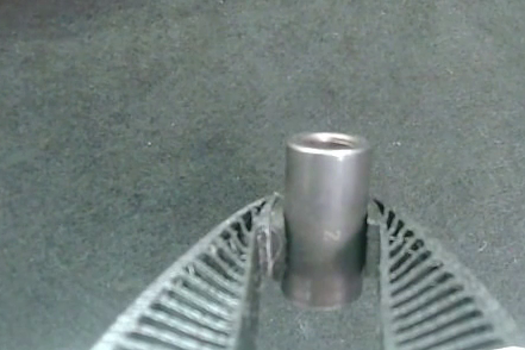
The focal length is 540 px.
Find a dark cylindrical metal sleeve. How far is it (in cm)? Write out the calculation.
Pixel: (327, 182)
Endpoints: (315, 307), (332, 133)
Size in the image = √((332 − 315)² + (307 − 133)²) = 175 px
Physical size ≈ 3.9 cm
Depth = focal length × physical size / size in the image = 540 × 3.9 / 175 = 12.0 cm
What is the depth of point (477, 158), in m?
0.19
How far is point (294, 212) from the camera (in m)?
0.12
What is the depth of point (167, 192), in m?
0.20
